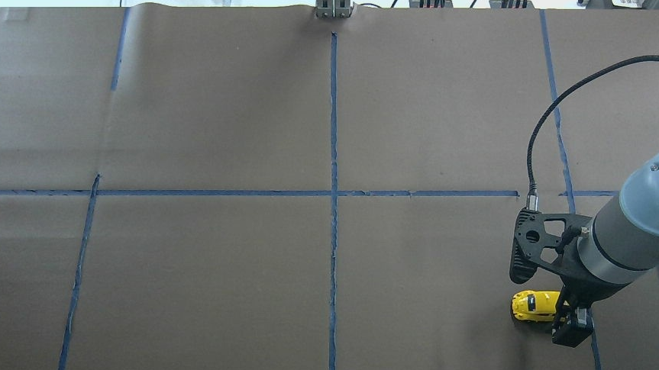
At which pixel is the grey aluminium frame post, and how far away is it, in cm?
(333, 0), 99.1 cm
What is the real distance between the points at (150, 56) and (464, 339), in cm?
75.7
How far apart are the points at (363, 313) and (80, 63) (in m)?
0.700
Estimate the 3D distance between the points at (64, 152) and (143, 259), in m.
0.256
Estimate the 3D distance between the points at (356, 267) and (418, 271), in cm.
9.9
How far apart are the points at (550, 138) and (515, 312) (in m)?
0.332
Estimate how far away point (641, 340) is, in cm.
81.6
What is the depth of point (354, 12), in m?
1.028
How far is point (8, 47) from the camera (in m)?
0.995
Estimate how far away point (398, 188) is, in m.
0.901
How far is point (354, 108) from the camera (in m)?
0.961
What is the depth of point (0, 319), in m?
0.817
